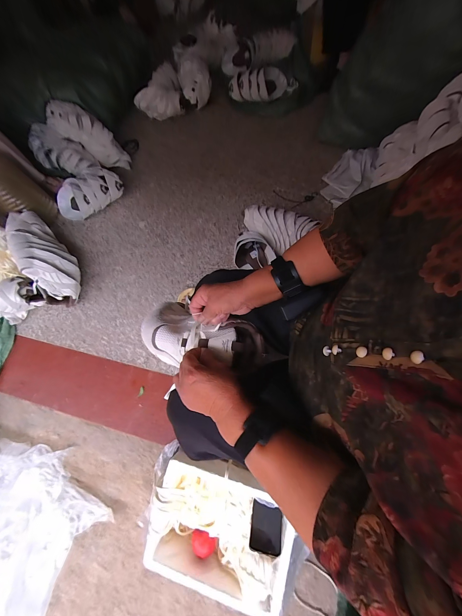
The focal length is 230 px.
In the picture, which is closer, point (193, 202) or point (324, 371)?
point (324, 371)

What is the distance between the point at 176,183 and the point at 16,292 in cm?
85.4

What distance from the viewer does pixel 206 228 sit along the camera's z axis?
41.71 inches

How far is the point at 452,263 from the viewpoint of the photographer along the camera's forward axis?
0.555ft

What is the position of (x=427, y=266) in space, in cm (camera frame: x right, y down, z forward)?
(16.3, -3.4, 18.4)

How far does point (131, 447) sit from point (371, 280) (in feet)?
2.97

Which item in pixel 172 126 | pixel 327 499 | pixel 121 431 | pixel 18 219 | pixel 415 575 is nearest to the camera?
pixel 415 575

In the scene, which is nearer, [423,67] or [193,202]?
[423,67]

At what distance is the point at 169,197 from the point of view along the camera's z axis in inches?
46.30

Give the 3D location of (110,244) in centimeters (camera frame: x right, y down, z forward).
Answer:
(-55.7, -30.1, 112.6)

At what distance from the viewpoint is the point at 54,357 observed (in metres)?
0.95

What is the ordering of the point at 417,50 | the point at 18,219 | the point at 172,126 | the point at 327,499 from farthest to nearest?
the point at 172,126 → the point at 18,219 → the point at 417,50 → the point at 327,499

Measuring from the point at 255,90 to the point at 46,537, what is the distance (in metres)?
2.04

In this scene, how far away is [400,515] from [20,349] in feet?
4.16

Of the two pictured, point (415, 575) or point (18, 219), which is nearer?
point (415, 575)

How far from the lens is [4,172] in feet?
3.37

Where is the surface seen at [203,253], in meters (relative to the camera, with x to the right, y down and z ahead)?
(-0.114, -0.241, 1.024)

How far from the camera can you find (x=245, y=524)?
0.60m

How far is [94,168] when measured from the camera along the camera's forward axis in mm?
1173

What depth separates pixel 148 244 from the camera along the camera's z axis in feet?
3.58

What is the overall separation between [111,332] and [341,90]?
1293 mm

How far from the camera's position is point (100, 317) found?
39.09 inches

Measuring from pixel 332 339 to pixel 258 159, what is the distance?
3.728ft
